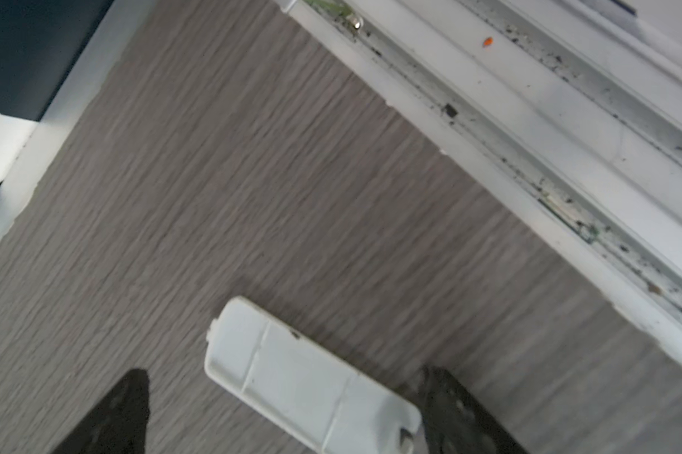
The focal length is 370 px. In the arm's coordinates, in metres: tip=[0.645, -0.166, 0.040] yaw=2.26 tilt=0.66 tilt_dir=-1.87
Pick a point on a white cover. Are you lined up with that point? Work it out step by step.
White cover: pixel (310, 391)
Going straight down, the gripper lands at: (306, 361)
Offset right in the image ≈ 0.001 m
Offset up in the image ≈ -0.008 m
Image right, in the arm's axes = (cos(yaw), sin(yaw)) = (cos(2.26), sin(2.26)) = (-0.636, 0.772)
Image up, in the arm's axes = (-sin(yaw), cos(yaw)) = (-0.772, -0.636)
Move = offset right × image right + offset up × image up = 0.001 × (-0.636, 0.772) + (-0.008) × (-0.772, -0.636) = (0.006, 0.006) m
New position = tip + move = (0.645, -0.166) + (0.006, 0.006) = (0.651, -0.160) m
Distance to move = √(0.006² + 0.006²) = 0.008 m
Lined up (within 0.02 m)? 0.008 < 0.02, so yes
